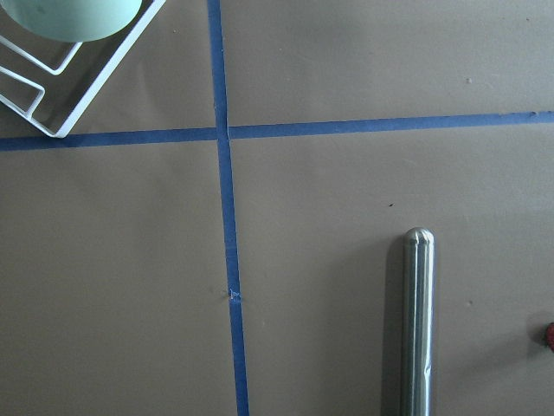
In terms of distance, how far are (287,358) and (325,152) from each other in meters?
0.177

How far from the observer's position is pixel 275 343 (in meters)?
0.342

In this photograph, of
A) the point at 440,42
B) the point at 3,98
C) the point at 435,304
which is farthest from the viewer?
the point at 435,304

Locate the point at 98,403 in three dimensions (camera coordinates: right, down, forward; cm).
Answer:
(-14.8, 16.0, 33.2)

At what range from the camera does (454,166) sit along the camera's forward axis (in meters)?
0.341

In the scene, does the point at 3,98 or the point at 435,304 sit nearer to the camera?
the point at 3,98

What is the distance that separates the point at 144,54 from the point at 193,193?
0.369ft

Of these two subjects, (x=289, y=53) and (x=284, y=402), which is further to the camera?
(x=284, y=402)

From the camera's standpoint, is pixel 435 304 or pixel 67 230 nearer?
pixel 67 230

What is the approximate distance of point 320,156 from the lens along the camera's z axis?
32.9cm

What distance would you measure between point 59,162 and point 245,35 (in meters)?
0.174

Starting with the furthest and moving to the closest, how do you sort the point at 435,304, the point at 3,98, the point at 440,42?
the point at 435,304 → the point at 440,42 → the point at 3,98

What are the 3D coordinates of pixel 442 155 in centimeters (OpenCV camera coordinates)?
(13.9, -4.6, 33.9)

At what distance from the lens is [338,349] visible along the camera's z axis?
0.348m

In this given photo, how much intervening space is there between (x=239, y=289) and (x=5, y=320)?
186 millimetres

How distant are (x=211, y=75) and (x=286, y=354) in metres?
0.238

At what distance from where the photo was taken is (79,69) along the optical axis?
0.997ft

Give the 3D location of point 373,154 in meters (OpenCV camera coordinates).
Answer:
(0.079, -0.046, 0.333)

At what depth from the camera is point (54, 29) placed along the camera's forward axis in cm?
20.5

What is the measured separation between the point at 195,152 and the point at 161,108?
1.64 inches

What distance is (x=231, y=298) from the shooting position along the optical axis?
33.4 centimetres

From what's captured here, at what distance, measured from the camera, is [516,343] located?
1.193 ft

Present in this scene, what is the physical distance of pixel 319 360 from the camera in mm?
347
